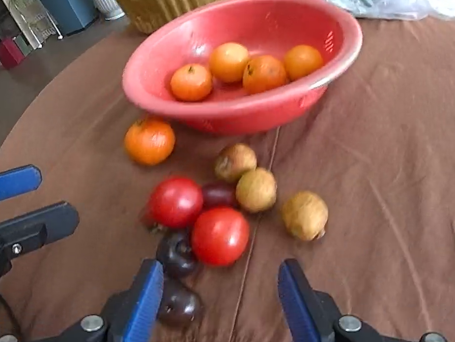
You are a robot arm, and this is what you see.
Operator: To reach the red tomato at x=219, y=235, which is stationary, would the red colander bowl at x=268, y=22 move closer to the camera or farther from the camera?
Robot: closer
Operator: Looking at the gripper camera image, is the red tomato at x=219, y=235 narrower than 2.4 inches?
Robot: Yes
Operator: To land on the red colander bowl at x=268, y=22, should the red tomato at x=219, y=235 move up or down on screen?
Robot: up
